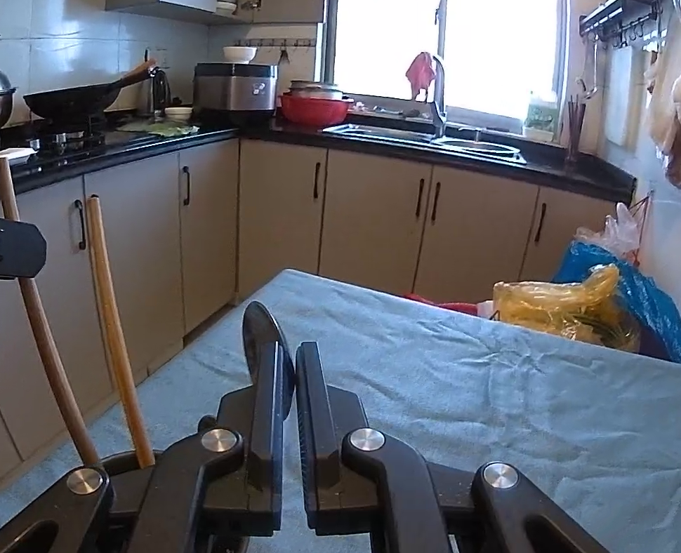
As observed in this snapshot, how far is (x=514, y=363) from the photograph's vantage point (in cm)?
44.5

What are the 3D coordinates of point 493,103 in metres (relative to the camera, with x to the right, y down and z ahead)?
(0.728, -0.772, 1.785)

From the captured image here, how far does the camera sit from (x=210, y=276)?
1.598 m

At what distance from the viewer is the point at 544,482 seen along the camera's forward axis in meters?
0.295

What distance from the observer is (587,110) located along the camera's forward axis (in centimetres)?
151.2

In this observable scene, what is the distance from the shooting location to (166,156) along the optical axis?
3.832 ft

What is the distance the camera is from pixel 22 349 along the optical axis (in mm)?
806

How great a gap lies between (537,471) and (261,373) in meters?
0.309

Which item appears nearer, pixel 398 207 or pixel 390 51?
pixel 398 207

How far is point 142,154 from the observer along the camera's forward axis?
3.452ft

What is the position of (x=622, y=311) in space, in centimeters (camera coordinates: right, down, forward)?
(61.2, 8.6, 78.5)

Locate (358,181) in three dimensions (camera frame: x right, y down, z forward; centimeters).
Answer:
(6.5, -32.7, 146.9)

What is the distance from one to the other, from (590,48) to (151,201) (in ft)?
5.923

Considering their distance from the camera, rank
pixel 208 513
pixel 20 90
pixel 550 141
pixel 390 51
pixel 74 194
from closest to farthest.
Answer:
pixel 208 513 → pixel 74 194 → pixel 20 90 → pixel 550 141 → pixel 390 51

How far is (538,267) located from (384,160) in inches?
25.47

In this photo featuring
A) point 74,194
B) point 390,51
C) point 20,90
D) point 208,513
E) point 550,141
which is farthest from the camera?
point 390,51

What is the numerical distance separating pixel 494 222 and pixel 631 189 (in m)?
0.507

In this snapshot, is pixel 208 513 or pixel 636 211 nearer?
pixel 208 513

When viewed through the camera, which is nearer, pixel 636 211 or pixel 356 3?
pixel 636 211

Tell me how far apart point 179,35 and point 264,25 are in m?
0.427

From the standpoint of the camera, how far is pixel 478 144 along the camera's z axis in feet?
5.182

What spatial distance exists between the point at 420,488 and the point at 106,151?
1.146 meters

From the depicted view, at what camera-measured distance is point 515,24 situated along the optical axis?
1606 millimetres
